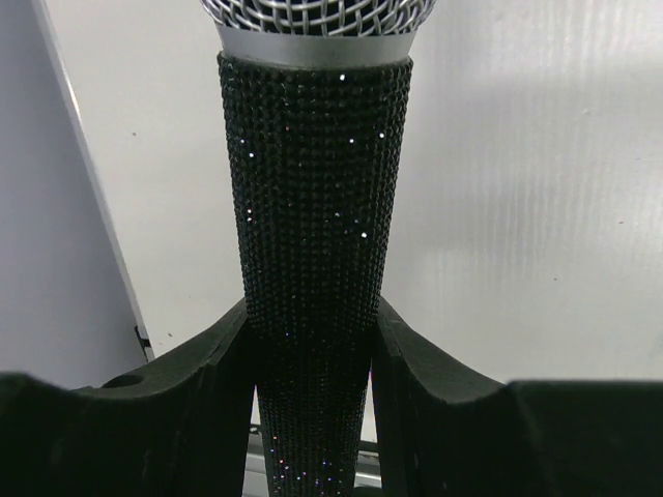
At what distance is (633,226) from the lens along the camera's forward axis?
0.17 m

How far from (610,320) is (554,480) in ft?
0.64

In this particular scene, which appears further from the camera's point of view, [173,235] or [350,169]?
[173,235]

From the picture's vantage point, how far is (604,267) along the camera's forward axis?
7.09 inches

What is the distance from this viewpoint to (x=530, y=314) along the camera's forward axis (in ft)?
0.65

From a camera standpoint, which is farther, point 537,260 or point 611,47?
point 537,260

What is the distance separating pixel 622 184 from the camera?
16.7 cm

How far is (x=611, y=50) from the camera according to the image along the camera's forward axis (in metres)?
0.15

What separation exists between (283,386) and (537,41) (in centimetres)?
16.1

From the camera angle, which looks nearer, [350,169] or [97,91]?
[350,169]

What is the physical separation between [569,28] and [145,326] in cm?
30.6

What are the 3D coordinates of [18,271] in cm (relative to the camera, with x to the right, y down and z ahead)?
(-20.3, 1.2, 25.7)

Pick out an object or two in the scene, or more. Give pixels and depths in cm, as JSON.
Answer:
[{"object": "microphone", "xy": [316, 259], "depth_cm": 8.6}]

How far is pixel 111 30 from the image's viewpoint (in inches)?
8.65

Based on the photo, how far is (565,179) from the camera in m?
0.17

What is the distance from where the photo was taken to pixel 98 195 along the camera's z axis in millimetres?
285

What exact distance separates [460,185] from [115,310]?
0.919 ft

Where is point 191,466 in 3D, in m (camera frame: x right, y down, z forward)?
(-0.024, 0.035, 0.067)
